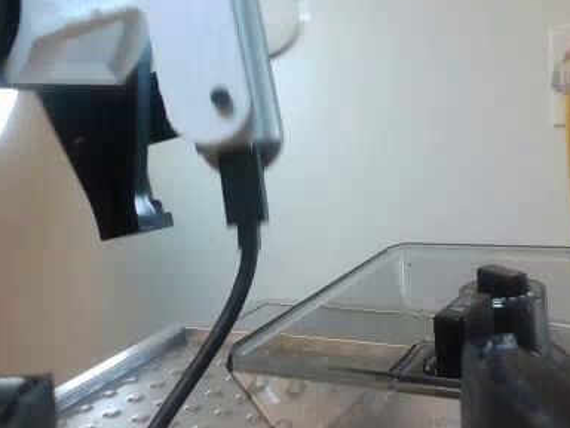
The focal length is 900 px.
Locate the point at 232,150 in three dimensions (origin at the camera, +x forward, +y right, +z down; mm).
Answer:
(243, -14, -17)

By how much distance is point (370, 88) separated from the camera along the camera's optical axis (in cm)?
118.6

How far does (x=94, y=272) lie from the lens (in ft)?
4.997

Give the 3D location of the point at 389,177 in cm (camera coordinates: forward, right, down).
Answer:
(119.8, 13.7, -4.8)

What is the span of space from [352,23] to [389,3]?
5.6 cm

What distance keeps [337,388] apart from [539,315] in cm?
10.9

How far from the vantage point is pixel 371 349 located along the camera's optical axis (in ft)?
1.305

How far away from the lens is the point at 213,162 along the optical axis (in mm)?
247

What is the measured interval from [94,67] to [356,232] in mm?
974

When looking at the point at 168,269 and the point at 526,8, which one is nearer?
the point at 526,8

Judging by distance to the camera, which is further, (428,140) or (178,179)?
(178,179)

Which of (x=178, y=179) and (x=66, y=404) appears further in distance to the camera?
(x=178, y=179)

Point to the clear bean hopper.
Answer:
(352, 419)

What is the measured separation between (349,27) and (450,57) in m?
0.142

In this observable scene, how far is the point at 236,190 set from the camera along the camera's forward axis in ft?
0.809

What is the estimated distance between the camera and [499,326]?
1.186ft

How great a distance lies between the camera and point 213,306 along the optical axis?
4.622ft

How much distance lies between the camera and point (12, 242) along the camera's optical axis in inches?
63.10
